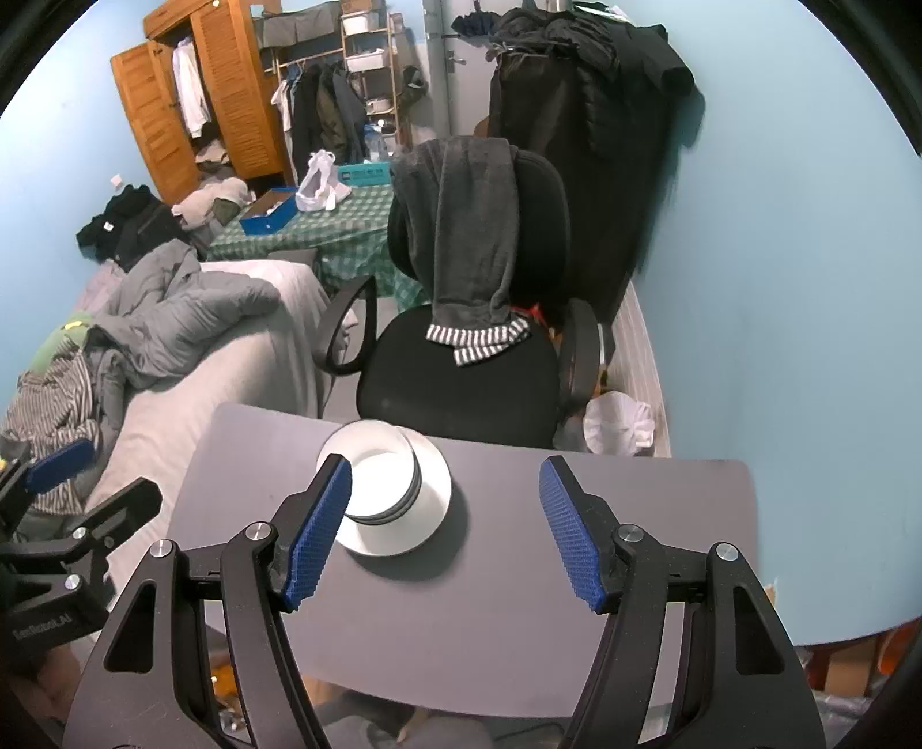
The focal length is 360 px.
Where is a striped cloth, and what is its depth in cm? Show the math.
Position in the image: (472, 347)
Endpoints: (445, 344), (527, 336)
Apparent size = √((527 − 445)² + (344 − 336)²) = 82 px
Real size ≈ 20.6 cm
Distance from the camera = focal length × real size ÷ apparent size = 360 × 20.6 ÷ 82 = 90.4 cm
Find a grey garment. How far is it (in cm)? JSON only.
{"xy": [456, 185], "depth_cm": 71.9}
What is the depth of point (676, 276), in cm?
75.2
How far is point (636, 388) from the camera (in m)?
1.002
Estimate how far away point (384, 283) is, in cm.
162.4
